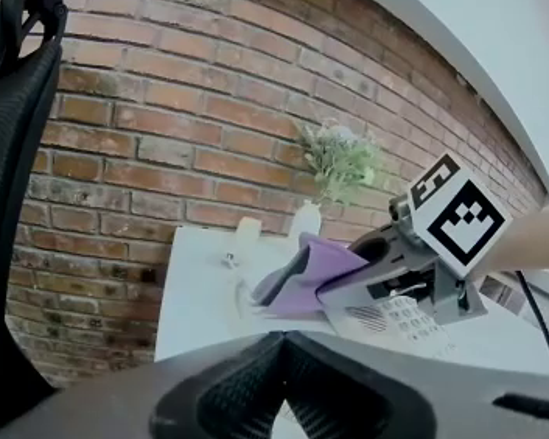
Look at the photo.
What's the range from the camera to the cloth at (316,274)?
9.4 in
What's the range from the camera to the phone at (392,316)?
10.9 in
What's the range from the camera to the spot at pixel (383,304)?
11.6 in
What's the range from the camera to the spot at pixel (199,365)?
2.8 in
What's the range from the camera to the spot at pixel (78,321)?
19.7 in
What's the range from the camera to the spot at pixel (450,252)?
6.3 in
